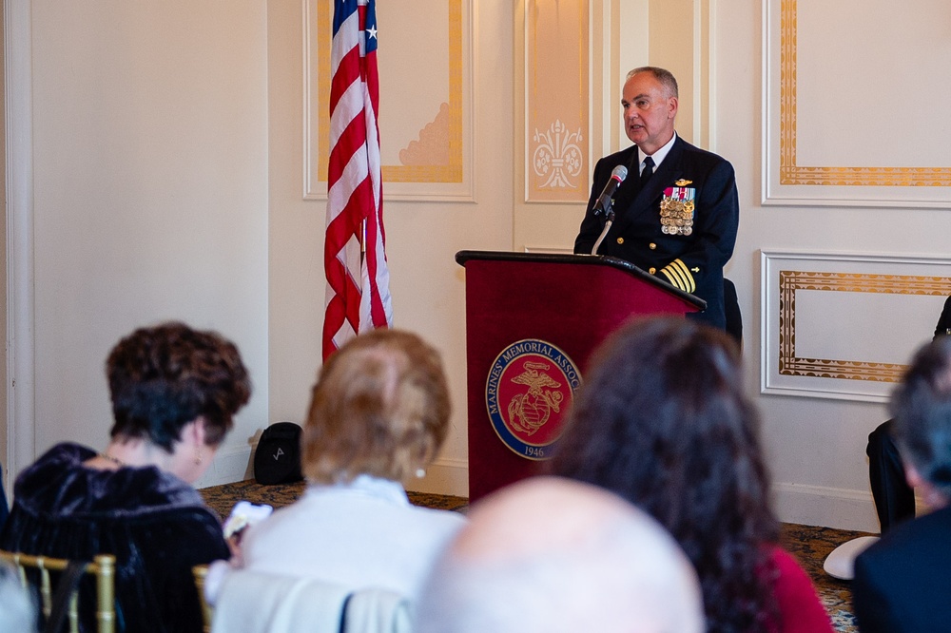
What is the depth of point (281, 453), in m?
11.55
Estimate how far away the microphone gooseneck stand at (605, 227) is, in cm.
785.9
